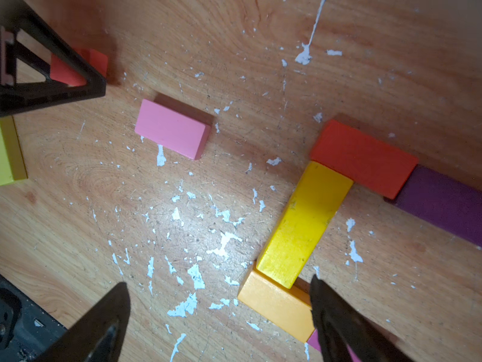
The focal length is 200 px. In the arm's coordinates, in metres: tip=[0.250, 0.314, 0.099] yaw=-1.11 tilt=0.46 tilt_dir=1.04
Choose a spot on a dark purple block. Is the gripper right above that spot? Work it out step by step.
Dark purple block: pixel (453, 207)
Spot straight below the gripper: (246, 231)
Error right in the image ≈ 0.132 m
Error up in the image ≈ 0.032 m
Image right, in the arm's axes = (cos(yaw), sin(yaw)) = (cos(-1.11), sin(-1.11)) = (0.445, -0.896)
Image up, in the arm's axes = (-sin(yaw), cos(yaw)) = (0.896, 0.445)
Move = error right × image right + error up × image up = 0.132 × (0.445, -0.896) + 0.032 × (0.896, 0.445) = (0.087, -0.104) m
Goal = tip + move = (0.250, 0.314) + (0.087, -0.104) = (0.337, 0.210) m
Length of the move = √(0.087² + (-0.104)²) = 0.136 m
Lined up (within 0.02 m)? 0.136 ≥ 0.02, so no
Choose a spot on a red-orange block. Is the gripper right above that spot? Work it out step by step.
Red-orange block: pixel (363, 157)
Spot straight below the gripper: (246, 231)
Error right in the image ≈ 0.080 m
Error up in the image ≈ 0.060 m
Image right, in the arm's axes = (cos(yaw), sin(yaw)) = (cos(-1.11), sin(-1.11)) = (0.445, -0.896)
Image up, in the arm's axes = (-sin(yaw), cos(yaw)) = (0.896, 0.445)
Move = error right × image right + error up × image up = 0.080 × (0.445, -0.896) + 0.060 × (0.896, 0.445) = (0.089, -0.045) m
Goal = tip + move = (0.250, 0.314) + (0.089, -0.045) = (0.339, 0.269) m
Length of the move = √(0.089² + (-0.045)²) = 0.100 m
Lined up (within 0.02 m)? 0.100 ≥ 0.02, so no
